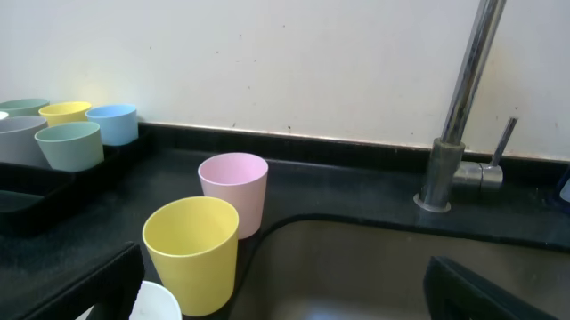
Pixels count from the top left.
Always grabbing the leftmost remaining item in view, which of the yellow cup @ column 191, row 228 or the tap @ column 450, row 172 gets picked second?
the tap

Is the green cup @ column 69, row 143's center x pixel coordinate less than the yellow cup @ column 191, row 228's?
yes

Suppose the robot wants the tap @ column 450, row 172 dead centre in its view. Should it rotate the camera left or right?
right

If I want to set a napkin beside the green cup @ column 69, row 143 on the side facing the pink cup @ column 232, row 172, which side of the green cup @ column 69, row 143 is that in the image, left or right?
right

